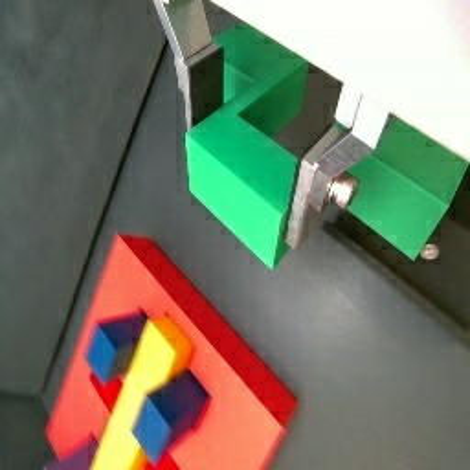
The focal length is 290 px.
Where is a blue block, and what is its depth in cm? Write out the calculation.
Position in the image: (169, 412)
Edges: (149, 395), (185, 431)
Span in the image = sqrt((185 - 149)**2 + (431 - 395)**2) = 51 px
Real span ~ 4.2 cm
Distance from the camera = focal length * real span / span in the image = 290 * 4.2 / 51 = 23.9 cm
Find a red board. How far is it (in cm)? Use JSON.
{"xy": [250, 410], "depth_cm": 24.9}
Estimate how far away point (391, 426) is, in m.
0.247
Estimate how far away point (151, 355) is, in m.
0.265
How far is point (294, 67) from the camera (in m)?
0.194
